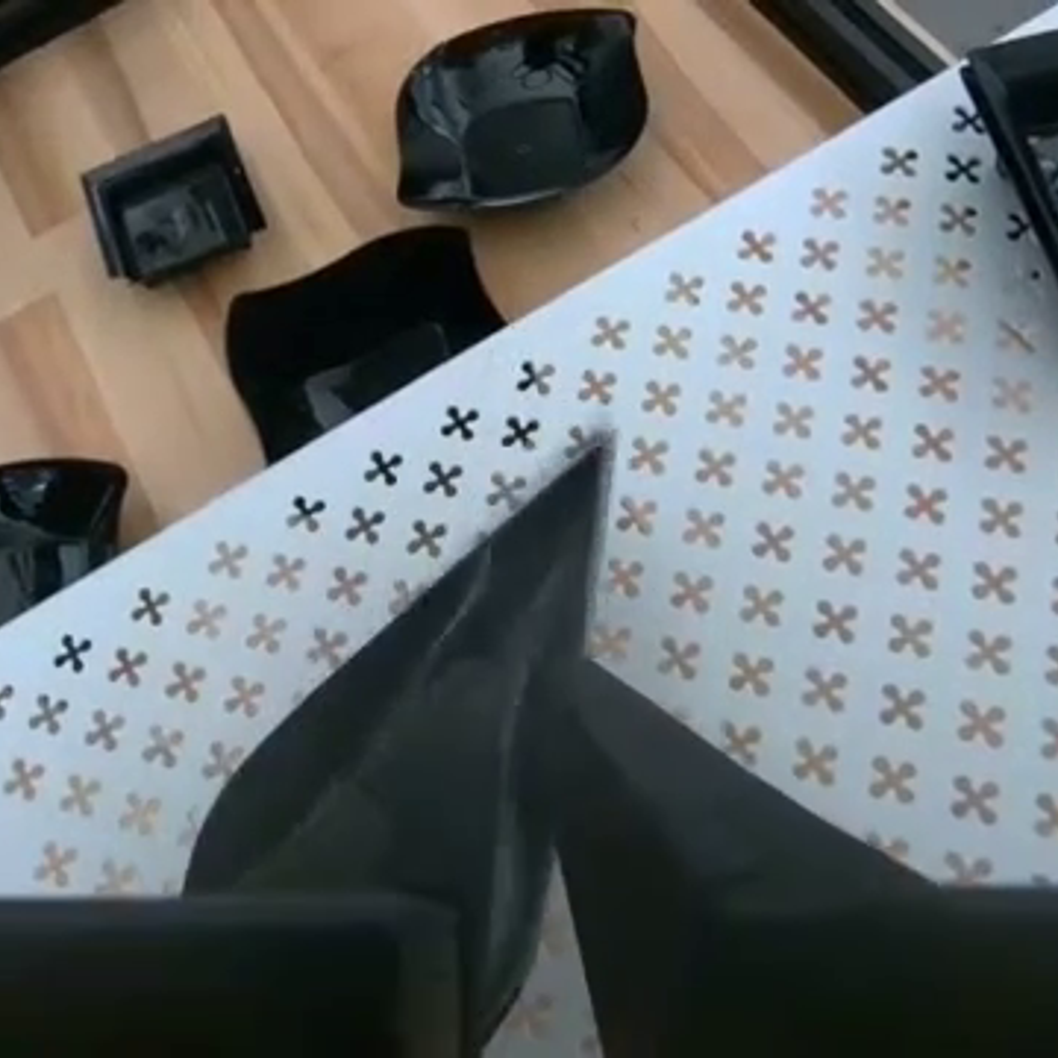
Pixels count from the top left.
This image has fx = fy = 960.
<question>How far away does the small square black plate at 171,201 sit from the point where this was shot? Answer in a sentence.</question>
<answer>The small square black plate at 171,201 is at a depth of 366 millimeters.</answer>
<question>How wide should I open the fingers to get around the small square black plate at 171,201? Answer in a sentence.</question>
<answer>The small square black plate at 171,201 measures 60 millimeters across.</answer>
